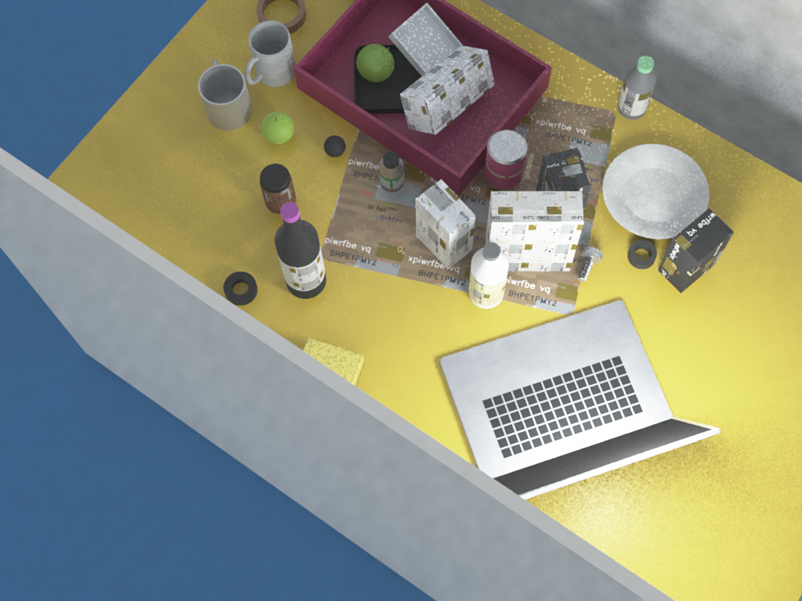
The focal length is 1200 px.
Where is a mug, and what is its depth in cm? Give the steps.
Location: (274, 64)
Endpoints: (268, 85), (274, 21)
Size in the image = √((274 − 268)² + (85 − 21)²) = 64 px
True size ≈ 12.5 cm
Depth = focal length × true size / size in the image = 1200 × 12.5 / 64 = 234.4 cm
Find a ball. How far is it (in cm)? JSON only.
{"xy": [334, 146], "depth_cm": 230.3}
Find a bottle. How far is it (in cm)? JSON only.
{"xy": [637, 89], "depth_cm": 225.7}
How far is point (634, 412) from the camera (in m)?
2.13
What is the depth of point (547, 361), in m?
2.17
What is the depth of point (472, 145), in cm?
234.1
